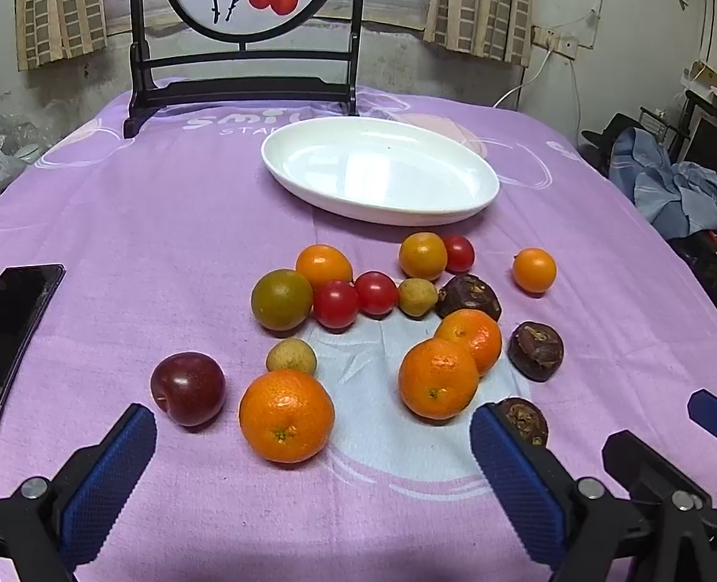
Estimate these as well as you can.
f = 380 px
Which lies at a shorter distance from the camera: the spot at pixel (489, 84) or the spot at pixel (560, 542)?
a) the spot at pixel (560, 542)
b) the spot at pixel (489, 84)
a) the spot at pixel (560, 542)
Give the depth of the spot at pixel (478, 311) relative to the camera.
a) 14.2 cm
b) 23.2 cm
b) 23.2 cm
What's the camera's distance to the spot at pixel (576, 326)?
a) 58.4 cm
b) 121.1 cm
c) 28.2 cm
c) 28.2 cm
